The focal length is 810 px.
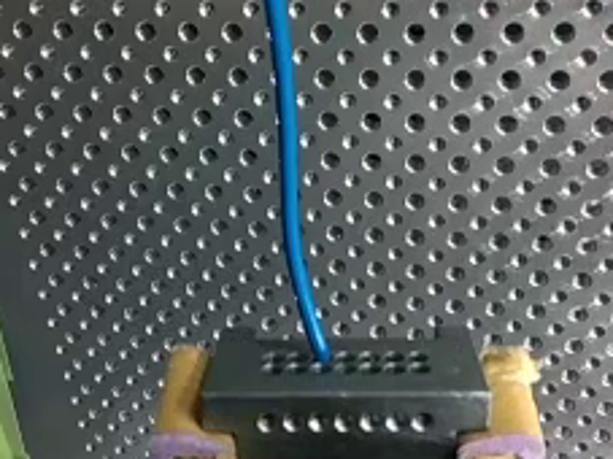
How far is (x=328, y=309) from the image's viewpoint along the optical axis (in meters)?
0.426

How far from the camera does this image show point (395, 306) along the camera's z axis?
41.4 cm

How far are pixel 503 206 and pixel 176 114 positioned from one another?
157 millimetres

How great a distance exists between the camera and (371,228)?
0.395m

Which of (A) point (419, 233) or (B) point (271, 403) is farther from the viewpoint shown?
(A) point (419, 233)

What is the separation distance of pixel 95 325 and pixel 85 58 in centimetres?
16.0

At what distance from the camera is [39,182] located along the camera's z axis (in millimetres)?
414

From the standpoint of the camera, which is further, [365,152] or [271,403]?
[365,152]

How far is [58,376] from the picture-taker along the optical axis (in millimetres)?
492

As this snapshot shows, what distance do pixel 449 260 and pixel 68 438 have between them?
0.917 ft

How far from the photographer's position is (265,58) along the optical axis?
354mm

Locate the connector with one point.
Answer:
[344, 384]

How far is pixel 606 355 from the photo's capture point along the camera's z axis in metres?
0.392

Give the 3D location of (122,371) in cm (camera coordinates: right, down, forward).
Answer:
(-10.7, 8.3, 47.8)

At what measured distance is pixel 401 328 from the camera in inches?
16.60

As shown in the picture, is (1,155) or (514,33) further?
(1,155)

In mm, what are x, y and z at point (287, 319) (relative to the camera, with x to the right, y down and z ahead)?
(-10, 49, 435)

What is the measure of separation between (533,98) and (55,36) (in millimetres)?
210
